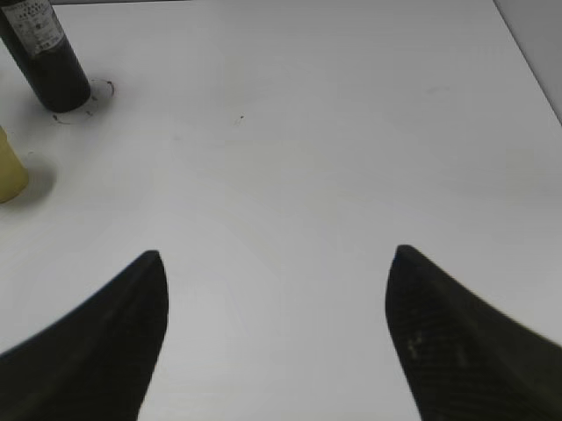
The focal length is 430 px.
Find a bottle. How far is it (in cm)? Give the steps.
Pixel: (48, 61)
Edges: (17, 64), (67, 40)
Apparent size = sqrt((67 - 17)^2 + (64 - 40)^2) = 55 px
Actual size ≈ 5.3 cm
Distance = focal length * actual size / apparent size = 430 * 5.3 / 55 = 41.4 cm
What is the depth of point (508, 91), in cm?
48.1
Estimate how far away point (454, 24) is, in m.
0.56
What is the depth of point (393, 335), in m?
0.12
